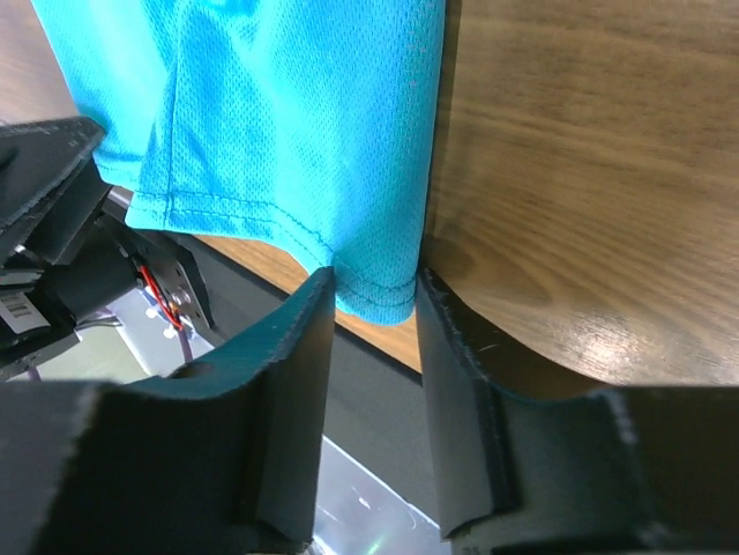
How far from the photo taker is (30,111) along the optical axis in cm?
35.4

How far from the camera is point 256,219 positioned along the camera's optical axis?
189 millimetres

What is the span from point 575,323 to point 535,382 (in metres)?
0.071

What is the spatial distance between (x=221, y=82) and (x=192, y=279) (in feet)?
0.543

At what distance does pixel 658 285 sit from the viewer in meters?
0.107

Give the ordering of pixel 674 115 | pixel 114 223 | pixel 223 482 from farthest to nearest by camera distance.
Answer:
pixel 114 223, pixel 674 115, pixel 223 482

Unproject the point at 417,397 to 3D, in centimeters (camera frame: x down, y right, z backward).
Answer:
(5.5, 1.9, -20.7)

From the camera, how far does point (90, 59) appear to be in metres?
0.204

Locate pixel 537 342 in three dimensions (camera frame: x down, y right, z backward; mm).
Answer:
(21, 51, -142)

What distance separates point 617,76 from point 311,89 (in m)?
0.083

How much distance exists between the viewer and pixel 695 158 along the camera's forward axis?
9.1 cm

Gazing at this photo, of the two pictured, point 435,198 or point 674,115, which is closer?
point 674,115

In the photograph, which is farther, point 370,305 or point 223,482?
point 370,305

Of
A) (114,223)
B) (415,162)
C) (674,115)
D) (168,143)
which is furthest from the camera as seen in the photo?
(114,223)

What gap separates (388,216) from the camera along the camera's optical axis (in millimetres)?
139

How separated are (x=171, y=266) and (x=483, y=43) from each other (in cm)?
26.0

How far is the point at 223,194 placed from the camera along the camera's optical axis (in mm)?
192

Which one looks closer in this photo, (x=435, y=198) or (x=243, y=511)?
(x=243, y=511)

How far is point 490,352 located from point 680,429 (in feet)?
0.165

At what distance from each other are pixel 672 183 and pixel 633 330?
41 mm

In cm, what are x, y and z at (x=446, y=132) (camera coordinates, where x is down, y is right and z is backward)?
(-3.8, 2.0, -12.5)

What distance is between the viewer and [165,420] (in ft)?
0.134

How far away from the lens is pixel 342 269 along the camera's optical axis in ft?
0.516
